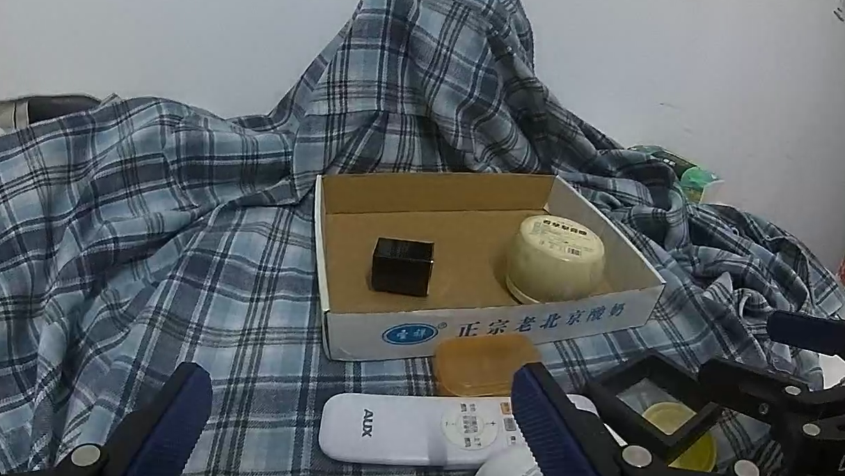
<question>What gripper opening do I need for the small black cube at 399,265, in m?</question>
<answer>0.040 metres</answer>
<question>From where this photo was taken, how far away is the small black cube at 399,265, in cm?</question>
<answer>28.6 centimetres</answer>
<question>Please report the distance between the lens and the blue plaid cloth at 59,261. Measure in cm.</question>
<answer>27.0 centimetres</answer>
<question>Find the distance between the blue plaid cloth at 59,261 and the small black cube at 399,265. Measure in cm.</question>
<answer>25.9 centimetres</answer>
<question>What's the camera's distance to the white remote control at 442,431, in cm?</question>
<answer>18.9 centimetres</answer>
